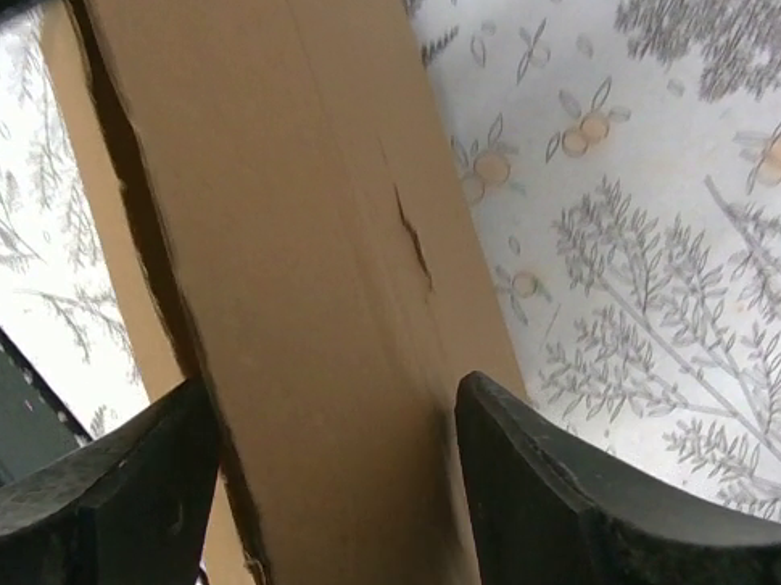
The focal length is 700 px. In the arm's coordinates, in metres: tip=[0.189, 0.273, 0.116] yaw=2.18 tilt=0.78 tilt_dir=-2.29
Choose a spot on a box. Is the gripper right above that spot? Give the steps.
Box: at (261, 141)
Going straight down, the gripper lands at: (337, 383)
Gap right in the image ≈ -0.008 m
Gap up in the image ≈ 0.050 m
Image right, in the arm's axes = (cos(yaw), sin(yaw)) = (cos(2.18), sin(2.18)) = (-0.572, 0.820)
Image up, in the arm's axes = (-sin(yaw), cos(yaw)) = (-0.820, -0.572)
Move = gap right × image right + gap up × image up = -0.008 × (-0.572, 0.820) + 0.050 × (-0.820, -0.572) = (-0.036, -0.035) m
Goal = tip + move = (0.189, 0.273) + (-0.036, -0.035) = (0.153, 0.238) m
Length of the move = √((-0.036)² + (-0.035)²) = 0.050 m
Lined up (within 0.02 m)? 0.050 ≥ 0.02, so no
